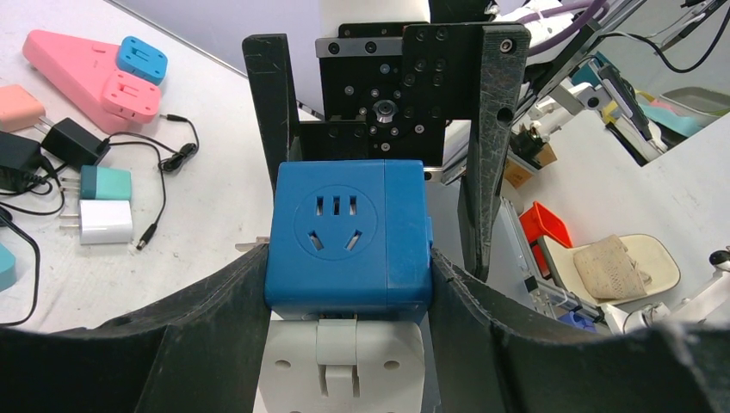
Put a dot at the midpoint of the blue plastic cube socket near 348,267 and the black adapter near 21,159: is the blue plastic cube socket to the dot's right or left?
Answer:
right
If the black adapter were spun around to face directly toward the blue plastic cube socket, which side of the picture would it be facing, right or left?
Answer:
right
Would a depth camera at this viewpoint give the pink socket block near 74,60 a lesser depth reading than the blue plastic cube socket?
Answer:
no
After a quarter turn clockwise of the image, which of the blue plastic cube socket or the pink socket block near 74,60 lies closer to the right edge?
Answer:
the pink socket block
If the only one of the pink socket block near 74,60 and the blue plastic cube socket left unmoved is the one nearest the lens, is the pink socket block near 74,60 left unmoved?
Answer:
no
